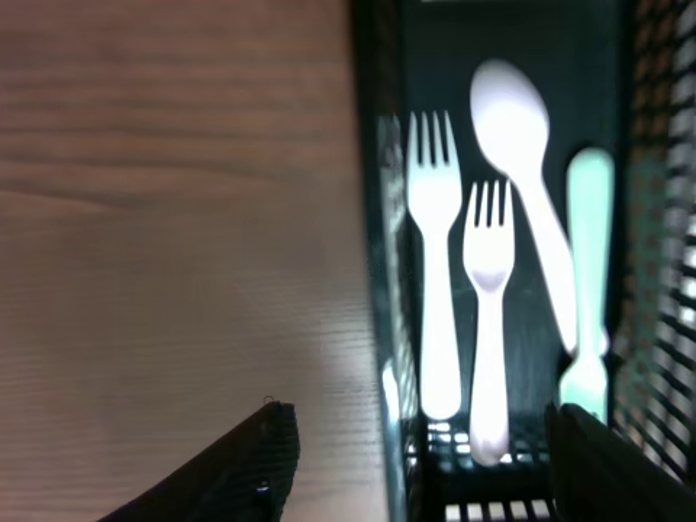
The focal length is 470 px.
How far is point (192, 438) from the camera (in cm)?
26.8
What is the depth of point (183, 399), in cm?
26.1
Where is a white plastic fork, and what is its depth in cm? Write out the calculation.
Location: (434, 176)
Edge pixels: (434, 113), (434, 418)
Apparent span = 418 − 113 = 305 px
Actual span ≈ 15.8 cm
Depth = focal length × actual span ÷ apparent span = 470 × 15.8 ÷ 305 = 24.3 cm
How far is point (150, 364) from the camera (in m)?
0.254
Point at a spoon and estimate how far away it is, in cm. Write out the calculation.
Location: (508, 108)
Edge pixels: (495, 60), (568, 353)
Apparent span = √((568 − 495)² + (353 − 60)²) = 302 px
Actual span ≈ 14.9 cm
Depth = focal length × actual span ÷ apparent span = 470 × 14.9 ÷ 302 = 23.2 cm
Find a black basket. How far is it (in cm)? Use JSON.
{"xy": [621, 58], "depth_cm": 20.9}
